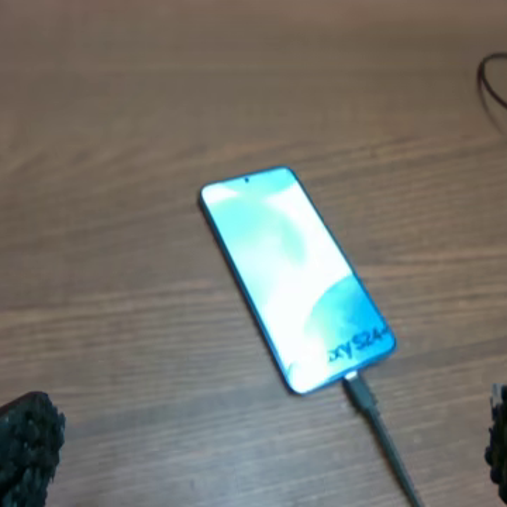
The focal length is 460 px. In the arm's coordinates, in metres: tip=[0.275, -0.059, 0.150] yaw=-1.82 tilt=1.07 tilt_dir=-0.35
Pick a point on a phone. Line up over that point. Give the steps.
Phone: pixel (324, 326)
Where the gripper would land: (215, 504)
Gap right in the picture ≈ 0.058 m
Gap up in the picture ≈ 0.098 m
Picture right, in the arm's axes = (cos(yaw), sin(yaw)) = (cos(-1.82), sin(-1.82)) = (-0.247, -0.969)
Picture up, in the arm's axes = (-sin(yaw), cos(yaw)) = (0.969, -0.247)
Move = gap right · picture right + gap up · picture up = 0.058 · (-0.247, -0.969) + 0.098 · (0.969, -0.247) = (0.081, -0.080) m
Goal = tip + move = (0.275, -0.059) + (0.081, -0.080) = (0.356, -0.139) m
Length of the move = √(0.081² + (-0.080)²) = 0.114 m
Lined up to begin with (within 0.02 m)? 0.114 ≥ 0.02, so no
